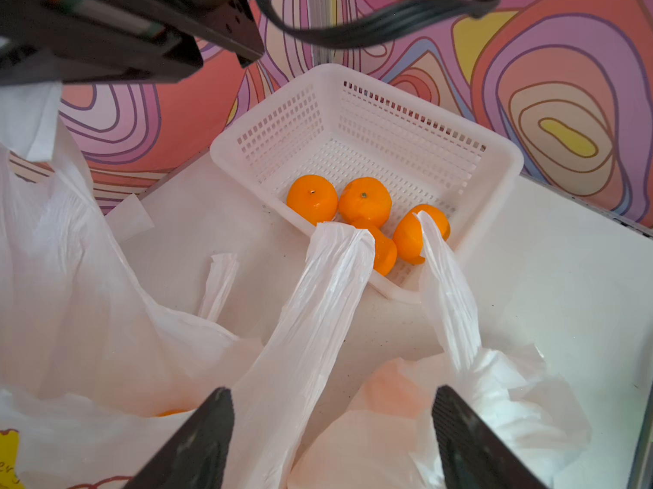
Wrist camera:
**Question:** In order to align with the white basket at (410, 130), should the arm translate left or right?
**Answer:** Right

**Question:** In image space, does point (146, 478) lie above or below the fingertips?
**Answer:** Below

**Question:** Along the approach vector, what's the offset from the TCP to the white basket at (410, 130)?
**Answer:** 41.0 centimetres

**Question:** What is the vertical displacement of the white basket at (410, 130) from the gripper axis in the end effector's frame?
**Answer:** Up by 3.0 centimetres

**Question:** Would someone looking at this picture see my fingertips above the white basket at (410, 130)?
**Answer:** No

